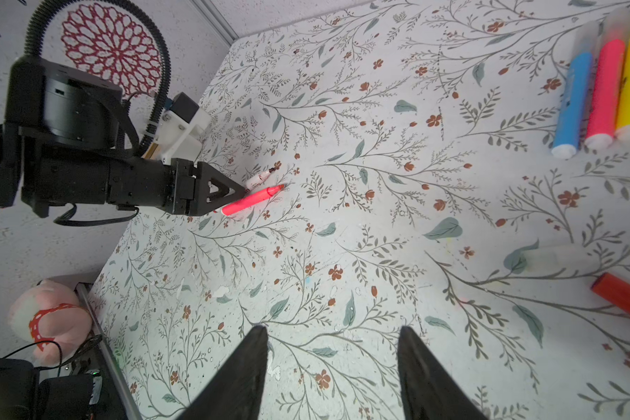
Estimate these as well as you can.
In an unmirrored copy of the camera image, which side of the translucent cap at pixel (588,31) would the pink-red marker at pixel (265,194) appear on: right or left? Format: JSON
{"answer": "left"}
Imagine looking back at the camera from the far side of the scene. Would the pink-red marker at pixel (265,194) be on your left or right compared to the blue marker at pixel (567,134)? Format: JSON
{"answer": "right"}
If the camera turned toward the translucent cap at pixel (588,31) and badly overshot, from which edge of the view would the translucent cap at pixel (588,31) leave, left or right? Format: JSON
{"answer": "left"}
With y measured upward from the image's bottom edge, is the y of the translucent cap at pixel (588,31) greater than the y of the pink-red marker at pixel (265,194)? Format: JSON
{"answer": "yes"}
